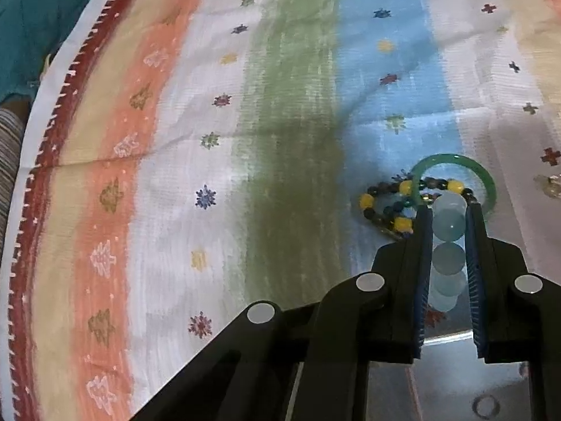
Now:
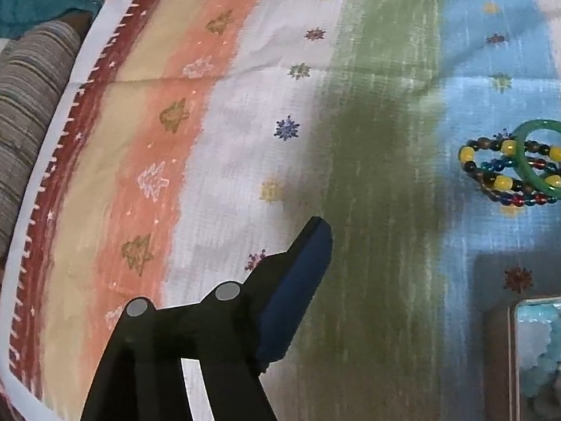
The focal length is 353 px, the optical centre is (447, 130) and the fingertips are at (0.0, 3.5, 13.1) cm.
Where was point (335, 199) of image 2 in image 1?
[252, 261]
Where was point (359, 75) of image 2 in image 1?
[263, 137]
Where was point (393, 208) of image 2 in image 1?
[303, 264]
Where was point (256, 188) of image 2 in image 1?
[187, 257]
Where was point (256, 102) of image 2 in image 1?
[176, 176]
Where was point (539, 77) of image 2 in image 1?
[433, 112]
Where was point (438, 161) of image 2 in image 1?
[341, 212]
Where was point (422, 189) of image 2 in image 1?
[328, 242]
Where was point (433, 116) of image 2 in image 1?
[333, 168]
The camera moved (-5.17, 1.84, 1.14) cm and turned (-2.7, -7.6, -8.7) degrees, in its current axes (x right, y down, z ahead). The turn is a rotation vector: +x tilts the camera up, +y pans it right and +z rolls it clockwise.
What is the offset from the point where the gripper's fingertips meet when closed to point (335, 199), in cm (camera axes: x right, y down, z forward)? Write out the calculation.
Same point in image 1: (252, 261)
Lens distortion: too large to triangulate
Depth by eye ≈ 25.0 cm
Right of the camera ≈ -8.4 cm
Down from the camera ≈ 5.1 cm
From the fingertips = (right, down, depth) − fingertips = (-8.4, 5.1, 25.0) − (0.0, 3.5, 13.1) = (-8.4, 1.6, 11.9) cm
Between the fingers? no
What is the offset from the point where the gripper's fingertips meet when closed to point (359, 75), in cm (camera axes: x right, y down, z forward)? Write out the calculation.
Same point in image 1: (263, 137)
Lens distortion: too large to triangulate
Depth by eye ≈ 31.2 cm
Right of the camera ≈ -8.0 cm
Down from the camera ≈ -5.0 cm
From the fingertips = (right, down, depth) − fingertips = (-8.0, -5.0, 31.2) − (0.0, 3.5, 13.1) = (-8.0, -8.5, 18.1) cm
Between the fingers? no
